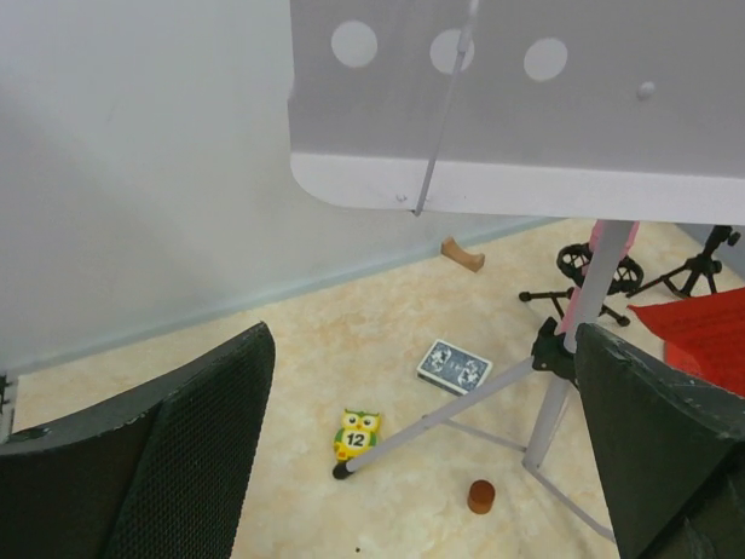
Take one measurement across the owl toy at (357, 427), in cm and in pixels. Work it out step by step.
Real size ≈ 5.8 cm
Edges: (352, 458), (360, 411)
Size in the image = √((360 − 352)² + (458 − 411)²) = 48 px
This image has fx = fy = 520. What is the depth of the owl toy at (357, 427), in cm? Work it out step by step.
Depth = focal length × real size ÷ size in the image = 520 × 5.8 ÷ 48 = 62.8 cm
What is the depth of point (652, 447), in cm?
9.8
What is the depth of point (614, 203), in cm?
27.1
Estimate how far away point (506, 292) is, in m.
0.86
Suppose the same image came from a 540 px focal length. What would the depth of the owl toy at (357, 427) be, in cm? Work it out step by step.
Depth = focal length × real size ÷ size in the image = 540 × 5.8 ÷ 48 = 65.2 cm
